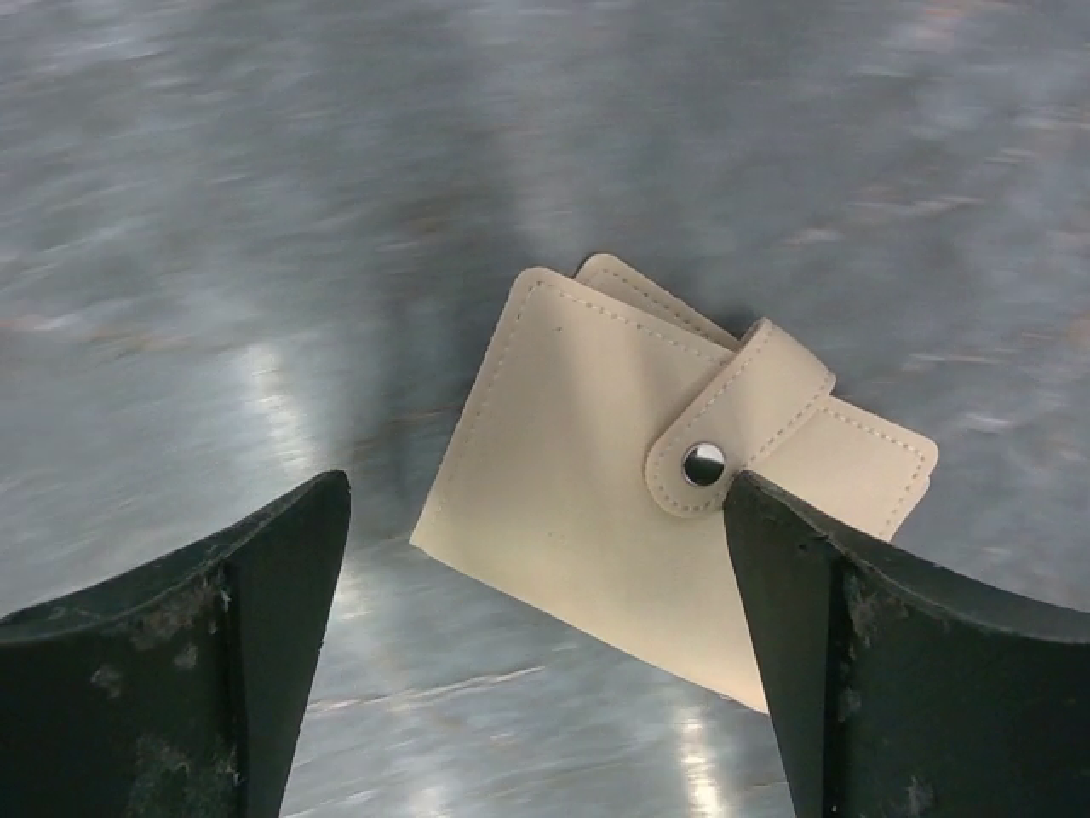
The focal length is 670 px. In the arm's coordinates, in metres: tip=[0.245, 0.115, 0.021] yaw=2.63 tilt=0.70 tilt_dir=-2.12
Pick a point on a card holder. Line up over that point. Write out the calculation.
Card holder: at (615, 413)
Where the gripper would land: (531, 483)
Error right in the image ≈ 0.019 m
Error up in the image ≈ 0.017 m
Image right, in the arm's axes = (cos(yaw), sin(yaw)) = (cos(2.63), sin(2.63)) = (-0.872, 0.490)
Image up, in the arm's axes = (-sin(yaw), cos(yaw)) = (-0.490, -0.872)
Move = error right × image right + error up × image up = 0.019 × (-0.872, 0.490) + 0.017 × (-0.490, -0.872) = (-0.025, -0.006) m
New position = tip + move = (0.245, 0.115) + (-0.025, -0.006) = (0.220, 0.109) m
Distance to move = √((-0.025)² + (-0.006)²) = 0.026 m
Lined up already (within 0.02 m)? 0.026 ≥ 0.02, so no
